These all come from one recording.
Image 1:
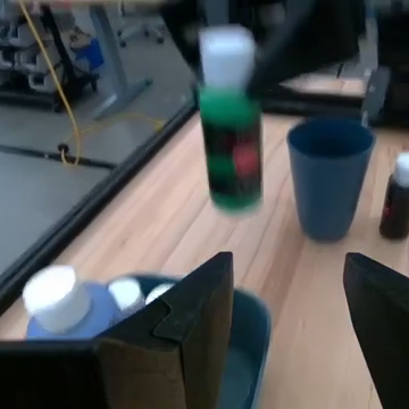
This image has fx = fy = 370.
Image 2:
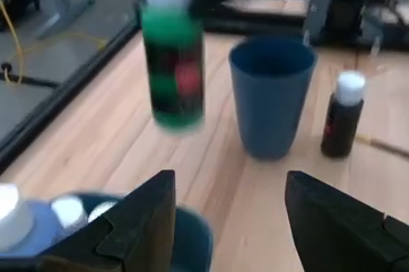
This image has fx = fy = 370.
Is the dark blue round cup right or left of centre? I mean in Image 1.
Right
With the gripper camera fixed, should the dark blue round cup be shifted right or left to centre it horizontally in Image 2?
Left
